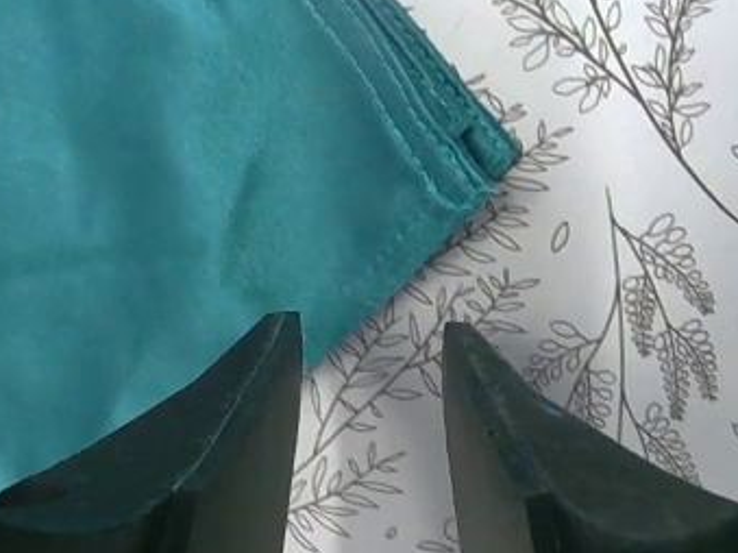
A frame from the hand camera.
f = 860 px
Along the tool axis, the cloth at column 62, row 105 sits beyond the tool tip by 4.6 centimetres.
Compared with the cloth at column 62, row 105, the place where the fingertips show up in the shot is lower.
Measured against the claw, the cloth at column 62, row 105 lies left.
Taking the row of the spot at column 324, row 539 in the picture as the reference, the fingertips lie above it.
